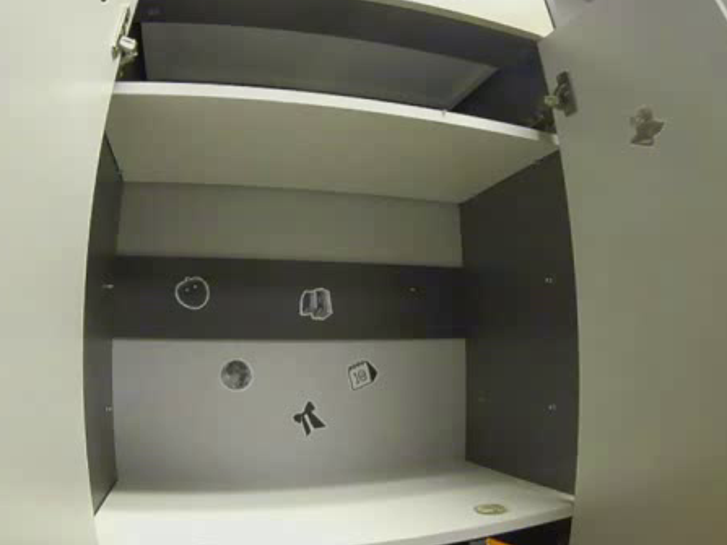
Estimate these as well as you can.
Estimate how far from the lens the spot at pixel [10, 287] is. 0.211 m
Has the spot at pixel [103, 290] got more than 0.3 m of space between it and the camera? yes
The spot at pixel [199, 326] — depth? 0.644 m
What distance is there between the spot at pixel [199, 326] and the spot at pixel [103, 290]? 0.142 m
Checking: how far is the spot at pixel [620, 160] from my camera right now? 0.458 m
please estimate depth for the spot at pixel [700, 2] 0.333 m
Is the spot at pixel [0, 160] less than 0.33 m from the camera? yes
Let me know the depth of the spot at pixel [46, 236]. 0.268 m
